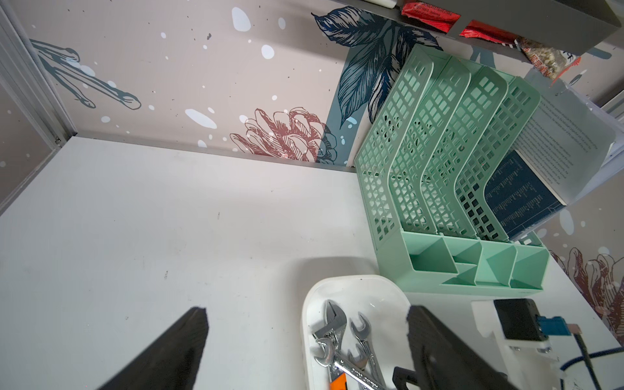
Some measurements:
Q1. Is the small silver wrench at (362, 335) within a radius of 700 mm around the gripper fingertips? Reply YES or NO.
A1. YES

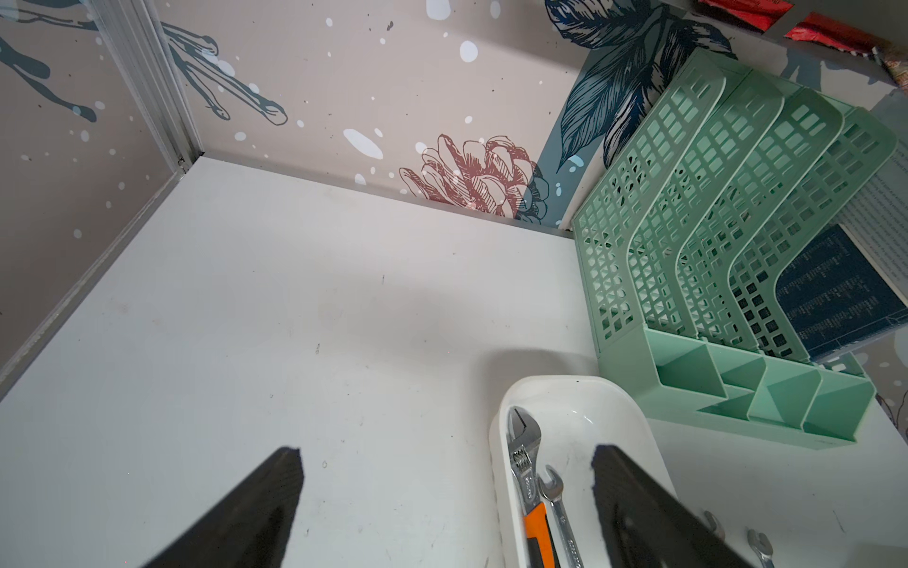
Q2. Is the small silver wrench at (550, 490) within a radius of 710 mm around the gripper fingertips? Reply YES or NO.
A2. YES

